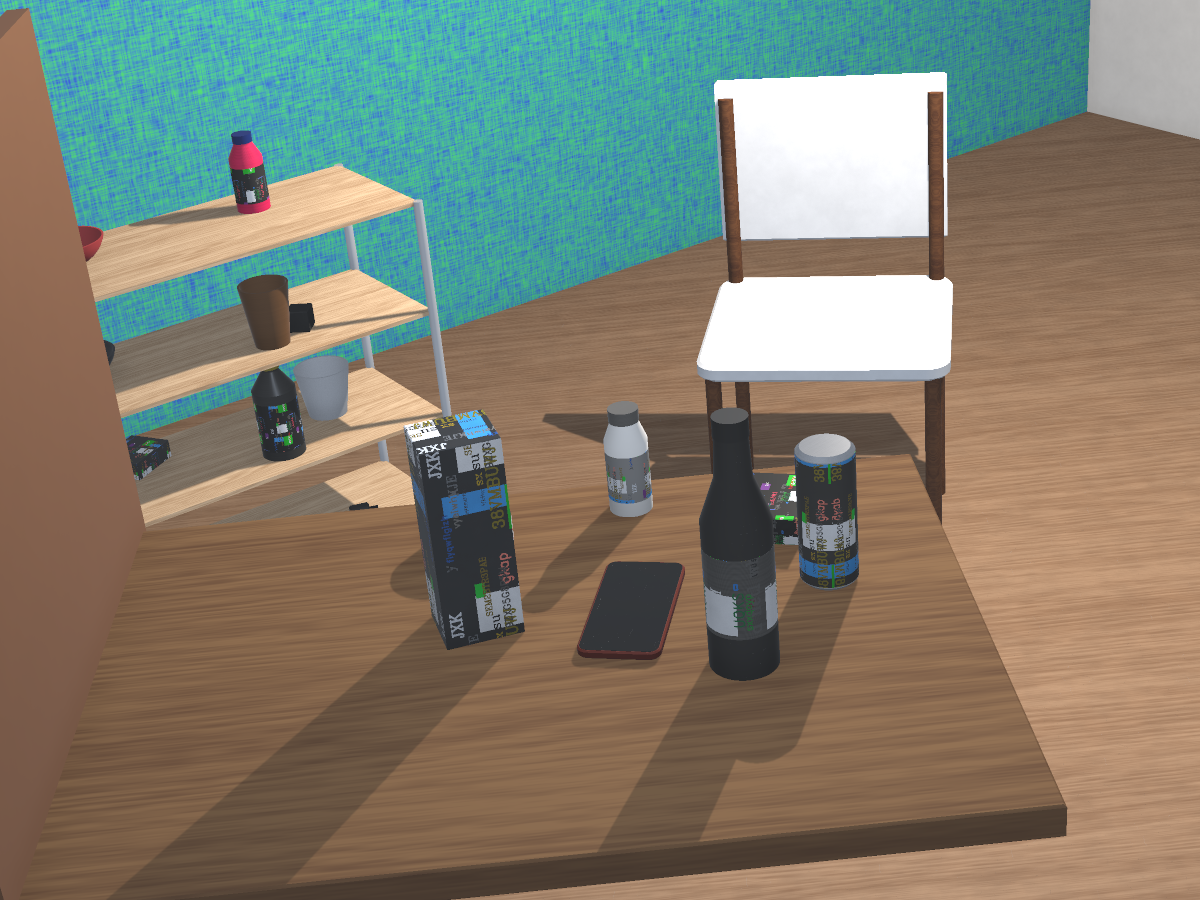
camera range to the can at (x=827, y=511) = 5.4 ft.
the bottle at (x=627, y=461) distance from lens = 5.9 ft.
measured depth of point (x=635, y=483) = 6.0 ft.
distant one of the box at (x=465, y=528), point (x=543, y=899) = Point (x=543, y=899).
point (x=635, y=483)–point (x=522, y=489) distance = 6.9 ft.
point (x=711, y=648) distance to camera = 5.2 ft.
sensor-to-point (x=522, y=489) distance = 12.9 ft.
point (x=814, y=738) or point (x=583, y=112) in front = Point (x=814, y=738).
